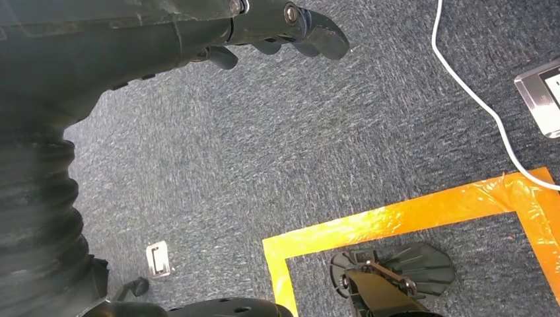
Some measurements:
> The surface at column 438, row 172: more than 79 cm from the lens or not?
No.
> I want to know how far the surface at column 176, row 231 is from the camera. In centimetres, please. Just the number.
104.8
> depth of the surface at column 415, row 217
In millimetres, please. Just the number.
572
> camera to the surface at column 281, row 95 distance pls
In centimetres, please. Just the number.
79.0
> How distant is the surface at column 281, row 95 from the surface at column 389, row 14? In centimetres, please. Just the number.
32.2
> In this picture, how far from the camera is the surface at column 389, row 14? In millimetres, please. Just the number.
634
